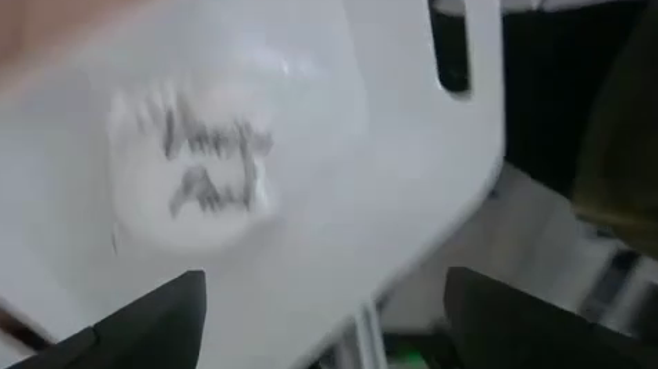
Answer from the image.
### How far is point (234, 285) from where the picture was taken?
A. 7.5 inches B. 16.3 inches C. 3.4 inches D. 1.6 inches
A

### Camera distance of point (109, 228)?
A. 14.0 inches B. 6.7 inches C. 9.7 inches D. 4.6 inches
B

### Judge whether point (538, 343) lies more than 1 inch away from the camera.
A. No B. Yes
B

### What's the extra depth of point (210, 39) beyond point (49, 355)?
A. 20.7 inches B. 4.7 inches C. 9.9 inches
B

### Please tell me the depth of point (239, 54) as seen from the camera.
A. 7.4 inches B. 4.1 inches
A

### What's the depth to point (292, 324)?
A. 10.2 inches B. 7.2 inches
B

